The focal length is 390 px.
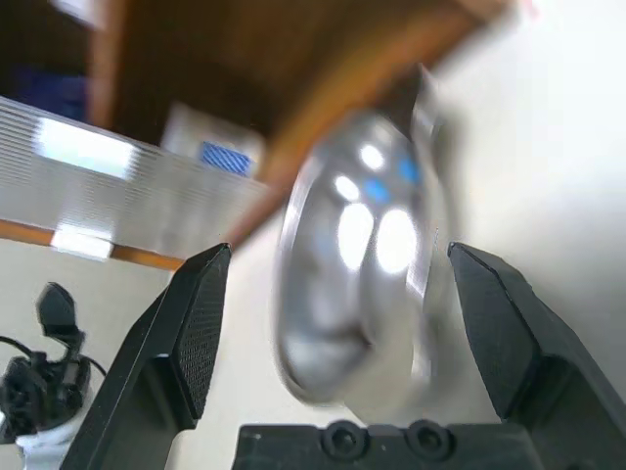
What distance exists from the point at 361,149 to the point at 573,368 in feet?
0.56

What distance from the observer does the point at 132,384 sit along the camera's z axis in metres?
0.06

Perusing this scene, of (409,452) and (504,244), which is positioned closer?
(409,452)

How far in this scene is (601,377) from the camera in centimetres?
6.3

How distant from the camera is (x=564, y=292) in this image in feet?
0.40

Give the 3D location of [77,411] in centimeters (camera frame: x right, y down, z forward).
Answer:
(-18.8, 14.5, 30.9)

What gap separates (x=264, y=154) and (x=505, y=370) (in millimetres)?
362

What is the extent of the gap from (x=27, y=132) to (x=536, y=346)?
32.5 cm

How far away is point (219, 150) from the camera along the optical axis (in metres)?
0.39

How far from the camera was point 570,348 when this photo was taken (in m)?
0.07

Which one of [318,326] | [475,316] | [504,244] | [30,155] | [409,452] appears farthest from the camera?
[30,155]

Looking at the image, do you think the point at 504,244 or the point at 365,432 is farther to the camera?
the point at 504,244

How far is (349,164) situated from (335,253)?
53 millimetres

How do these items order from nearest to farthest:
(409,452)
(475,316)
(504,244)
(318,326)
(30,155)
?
(409,452), (475,316), (504,244), (318,326), (30,155)

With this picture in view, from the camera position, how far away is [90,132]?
27.1 centimetres

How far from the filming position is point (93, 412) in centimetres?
6.1

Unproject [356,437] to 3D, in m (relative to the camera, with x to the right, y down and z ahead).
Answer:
(0.008, 0.033, 0.062)

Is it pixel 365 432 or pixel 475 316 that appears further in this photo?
pixel 475 316

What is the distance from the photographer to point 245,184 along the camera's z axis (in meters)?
0.36

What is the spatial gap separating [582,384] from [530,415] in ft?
0.05

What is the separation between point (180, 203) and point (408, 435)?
13.66 inches

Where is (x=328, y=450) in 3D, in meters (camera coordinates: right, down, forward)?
(0.003, 0.034, 0.060)

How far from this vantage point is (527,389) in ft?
0.24
